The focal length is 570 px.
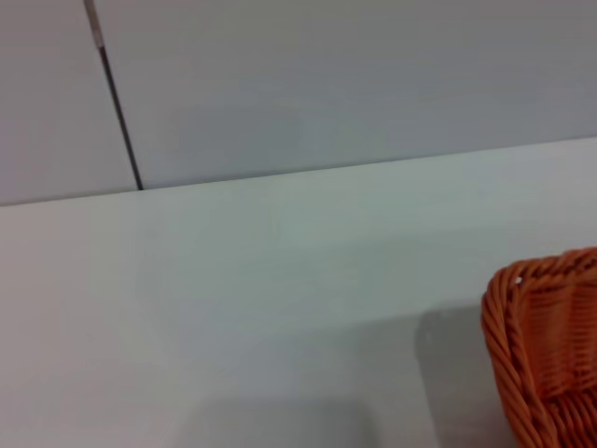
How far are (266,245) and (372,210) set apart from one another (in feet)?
0.283

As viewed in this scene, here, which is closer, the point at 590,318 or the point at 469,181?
the point at 590,318

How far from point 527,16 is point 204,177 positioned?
25.5 cm

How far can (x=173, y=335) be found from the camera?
13.94 inches

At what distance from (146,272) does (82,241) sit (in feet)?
0.186

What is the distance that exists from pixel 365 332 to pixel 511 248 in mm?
129

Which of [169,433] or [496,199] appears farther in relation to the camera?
[496,199]

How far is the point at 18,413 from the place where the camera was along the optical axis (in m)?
0.321

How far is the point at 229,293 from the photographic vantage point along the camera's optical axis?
0.375m

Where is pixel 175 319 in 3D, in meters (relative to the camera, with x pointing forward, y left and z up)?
(0.362, 0.074, -0.059)

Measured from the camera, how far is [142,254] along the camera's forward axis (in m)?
0.397

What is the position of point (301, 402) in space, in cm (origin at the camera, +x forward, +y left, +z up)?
(32.6, -0.5, -10.1)

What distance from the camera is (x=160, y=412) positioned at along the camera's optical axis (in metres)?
0.321

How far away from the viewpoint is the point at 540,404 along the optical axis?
236 millimetres

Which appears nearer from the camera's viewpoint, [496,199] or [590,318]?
[590,318]

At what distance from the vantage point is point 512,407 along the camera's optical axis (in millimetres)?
233

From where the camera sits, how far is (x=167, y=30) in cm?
35.2

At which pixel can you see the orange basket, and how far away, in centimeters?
(545, 351), 31.2 centimeters
